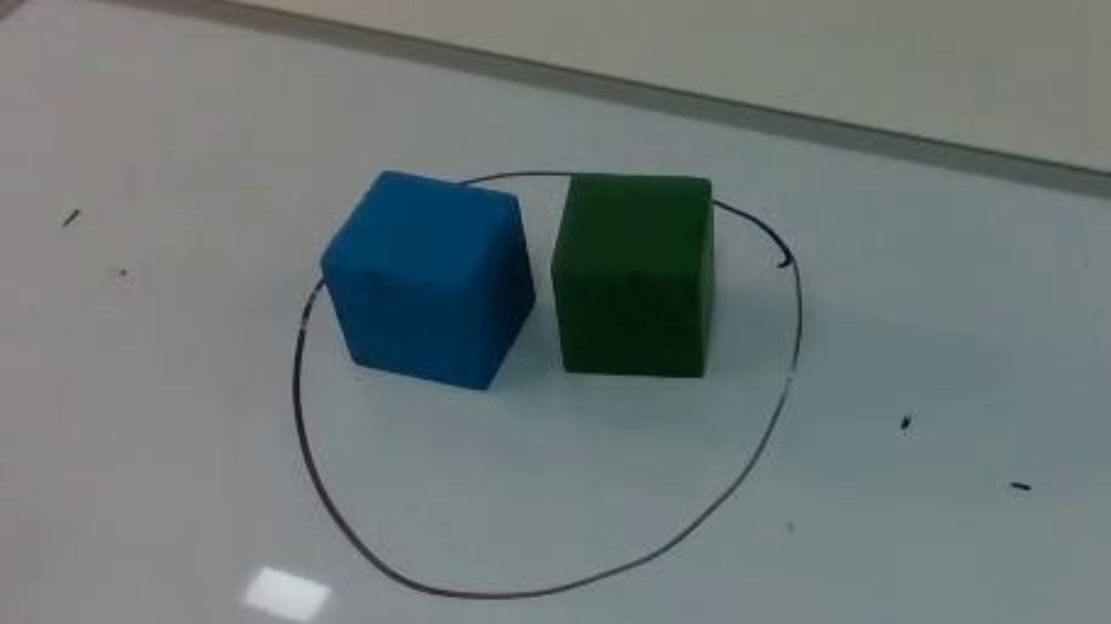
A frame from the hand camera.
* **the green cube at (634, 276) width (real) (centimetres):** 5.2
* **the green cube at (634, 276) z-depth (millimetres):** 474
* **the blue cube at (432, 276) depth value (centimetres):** 47.5
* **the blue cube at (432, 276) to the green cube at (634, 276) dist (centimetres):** 6.4
